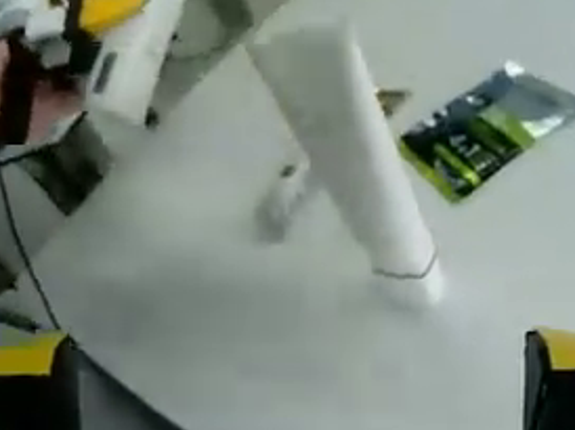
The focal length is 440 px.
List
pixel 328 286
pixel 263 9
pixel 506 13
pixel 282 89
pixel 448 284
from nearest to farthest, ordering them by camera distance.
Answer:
pixel 282 89
pixel 448 284
pixel 328 286
pixel 506 13
pixel 263 9

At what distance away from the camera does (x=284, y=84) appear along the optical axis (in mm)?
204

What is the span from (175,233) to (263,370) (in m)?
0.232

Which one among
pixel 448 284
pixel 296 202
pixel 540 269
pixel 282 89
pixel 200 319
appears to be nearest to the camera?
pixel 282 89

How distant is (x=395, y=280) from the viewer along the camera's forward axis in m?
0.273

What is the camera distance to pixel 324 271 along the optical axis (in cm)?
34.7

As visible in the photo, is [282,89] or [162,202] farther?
[162,202]

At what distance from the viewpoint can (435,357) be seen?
0.251 meters

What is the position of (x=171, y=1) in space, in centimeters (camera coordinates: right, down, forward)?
(-8.7, -15.4, 29.0)

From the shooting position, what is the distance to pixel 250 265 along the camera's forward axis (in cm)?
39.5

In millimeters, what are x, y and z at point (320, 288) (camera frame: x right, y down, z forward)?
(25, 57, 339)

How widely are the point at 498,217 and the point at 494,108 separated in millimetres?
129

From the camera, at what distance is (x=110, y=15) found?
265mm

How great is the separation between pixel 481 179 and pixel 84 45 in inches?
12.59

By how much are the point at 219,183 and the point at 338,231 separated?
206 mm

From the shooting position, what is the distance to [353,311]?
0.307 metres

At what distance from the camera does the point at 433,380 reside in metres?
0.242

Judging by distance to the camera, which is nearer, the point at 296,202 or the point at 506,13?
the point at 296,202

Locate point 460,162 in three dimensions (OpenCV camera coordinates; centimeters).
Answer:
(14.4, -4.1, 35.0)

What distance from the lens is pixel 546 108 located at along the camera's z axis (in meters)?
0.337

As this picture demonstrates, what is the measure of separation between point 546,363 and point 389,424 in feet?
0.562

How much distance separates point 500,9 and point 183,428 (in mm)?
600

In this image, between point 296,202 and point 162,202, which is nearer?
point 296,202
